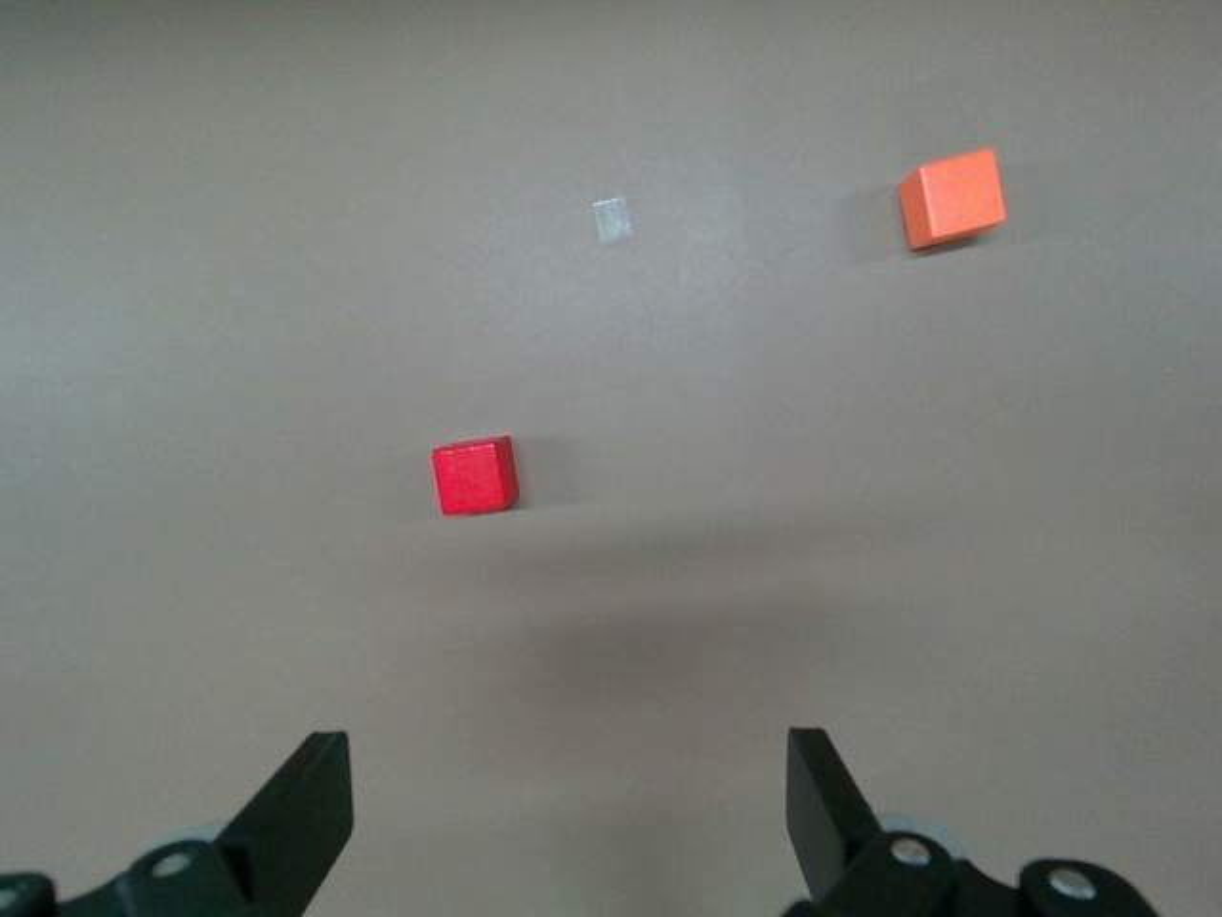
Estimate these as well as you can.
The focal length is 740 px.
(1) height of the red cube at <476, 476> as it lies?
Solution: 4.6 cm
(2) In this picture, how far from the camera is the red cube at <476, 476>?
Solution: 53.0 cm
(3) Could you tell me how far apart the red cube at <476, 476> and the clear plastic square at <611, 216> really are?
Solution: 21.5 cm
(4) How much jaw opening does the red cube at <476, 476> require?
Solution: 5.9 cm
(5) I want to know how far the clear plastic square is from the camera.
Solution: 54.5 cm
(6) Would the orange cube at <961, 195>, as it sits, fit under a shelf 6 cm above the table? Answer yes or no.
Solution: yes
